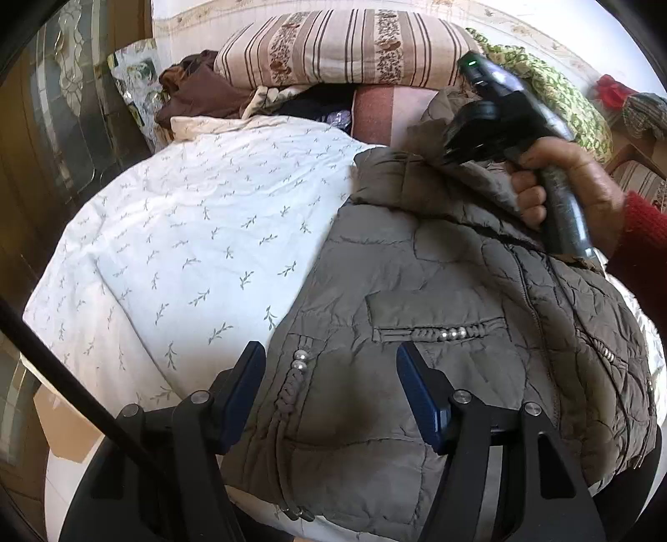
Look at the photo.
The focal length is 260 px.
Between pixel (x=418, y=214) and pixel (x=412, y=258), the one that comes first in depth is pixel (x=412, y=258).
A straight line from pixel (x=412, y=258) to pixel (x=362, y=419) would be 17.6 cm long.
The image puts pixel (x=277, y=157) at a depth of 48.5 cm.
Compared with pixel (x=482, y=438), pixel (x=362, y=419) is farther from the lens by 10.2 cm.
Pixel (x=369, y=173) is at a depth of 35.6 cm.
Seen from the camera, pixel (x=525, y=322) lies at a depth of 21.0 cm.
